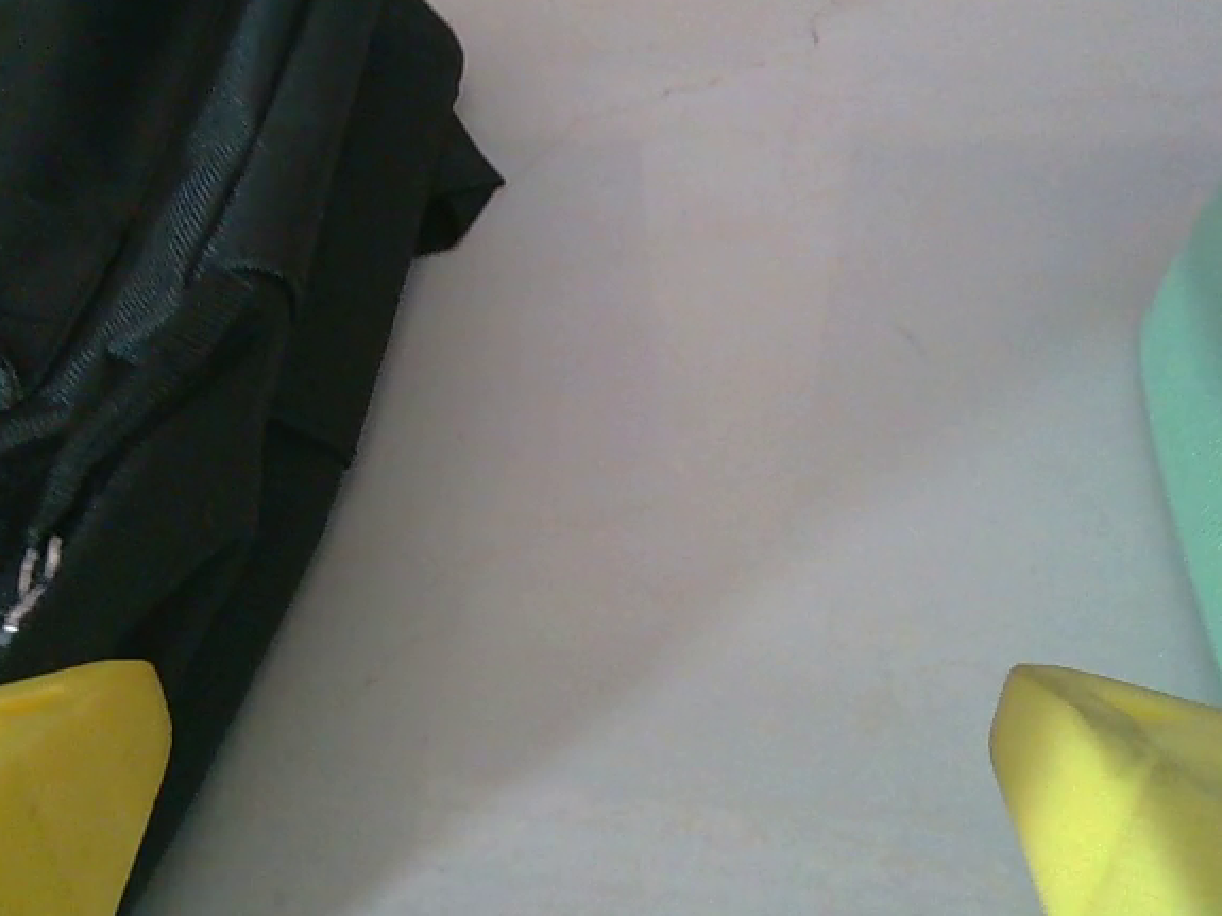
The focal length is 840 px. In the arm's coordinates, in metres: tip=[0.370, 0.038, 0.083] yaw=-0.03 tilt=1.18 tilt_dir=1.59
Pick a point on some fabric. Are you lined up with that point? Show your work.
Fabric: at (1197, 330)
Where the gripper would land if lowered straight down: (617, 858)
Offset right in the picture ≈ 0.126 m
Offset up in the picture ≈ 0.093 m
Picture right, in the arm's axes = (cos(yaw), sin(yaw)) = (cos(-0.03), sin(-0.03)) = (1.000, -0.030)
Picture up, in the arm's axes = (-sin(yaw), cos(yaw)) = (0.030, 1.000)
Move = offset right × picture right + offset up × picture up = 0.126 × (1.000, -0.030) + 0.093 × (0.030, 1.000) = (0.129, 0.089) m
Target = tip + move = (0.370, 0.038) + (0.129, 0.089) = (0.499, 0.127) m
Distance to move = √(0.129² + 0.089²) = 0.157 m
Lined up (within 0.02 m)? 0.157 ≥ 0.02, so no
